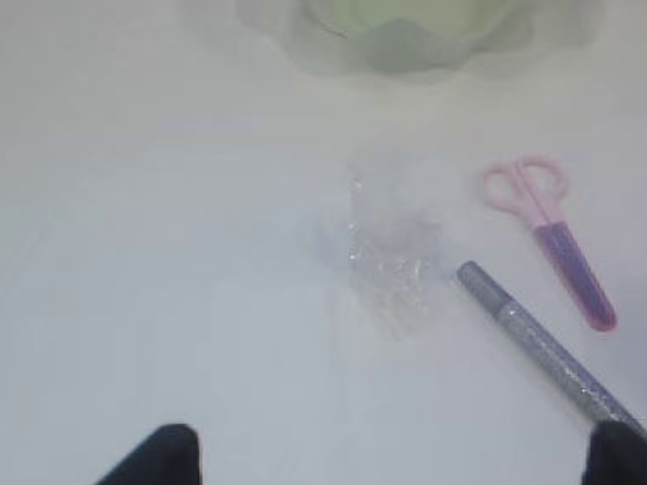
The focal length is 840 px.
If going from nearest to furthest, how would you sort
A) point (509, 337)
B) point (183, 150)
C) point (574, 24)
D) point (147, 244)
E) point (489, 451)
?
point (489, 451), point (509, 337), point (147, 244), point (183, 150), point (574, 24)

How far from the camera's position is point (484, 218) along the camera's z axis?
46.5 cm

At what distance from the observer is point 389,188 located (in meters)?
0.48

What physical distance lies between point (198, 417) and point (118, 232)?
128 millimetres

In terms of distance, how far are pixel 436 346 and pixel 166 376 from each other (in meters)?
0.13

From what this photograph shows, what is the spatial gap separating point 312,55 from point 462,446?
297 mm

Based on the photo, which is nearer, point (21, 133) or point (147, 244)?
point (147, 244)

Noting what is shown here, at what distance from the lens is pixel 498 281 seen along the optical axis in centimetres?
43.6

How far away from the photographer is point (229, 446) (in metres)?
0.39

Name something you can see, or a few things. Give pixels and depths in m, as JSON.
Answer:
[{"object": "silver glitter glue pen", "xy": [545, 348], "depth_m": 0.396}, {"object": "crumpled plastic sheet", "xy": [392, 242], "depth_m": 0.457}, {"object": "pink scissors", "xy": [552, 227], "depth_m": 0.453}]

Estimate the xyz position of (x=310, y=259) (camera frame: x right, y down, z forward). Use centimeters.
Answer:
(-0.7, 0.9, 45.2)

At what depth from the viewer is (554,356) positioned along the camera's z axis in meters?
0.39

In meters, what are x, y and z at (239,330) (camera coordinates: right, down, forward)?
(-0.042, 0.045, 0.425)

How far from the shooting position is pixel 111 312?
43.7cm

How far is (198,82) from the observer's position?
55.2 centimetres

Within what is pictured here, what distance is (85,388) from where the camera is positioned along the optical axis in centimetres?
40.8

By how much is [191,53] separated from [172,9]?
52mm

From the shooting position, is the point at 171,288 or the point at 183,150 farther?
the point at 183,150
